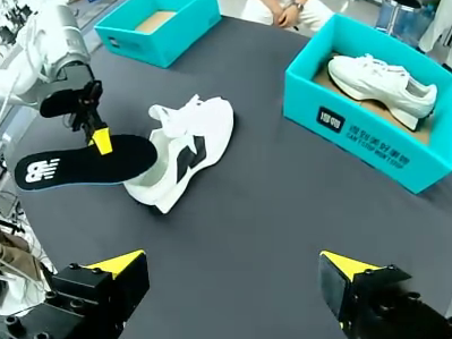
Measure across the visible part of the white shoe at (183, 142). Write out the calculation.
Real size ≈ 24.9 cm
Edges: (159, 210), (199, 98)
Size in pixels = sqrt((199 - 159)^2 + (210 - 98)^2) = 119 px
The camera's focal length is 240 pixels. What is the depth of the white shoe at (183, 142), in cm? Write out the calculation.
Depth = focal length * real size / size in pixels = 240 * 24.9 / 119 = 50.2 cm
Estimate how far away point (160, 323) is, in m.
0.40
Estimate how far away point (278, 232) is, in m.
0.44
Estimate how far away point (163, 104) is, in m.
0.61
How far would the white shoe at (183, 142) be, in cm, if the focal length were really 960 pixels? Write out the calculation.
Depth = focal length * real size / size in pixels = 960 * 24.9 / 119 = 200.9 cm
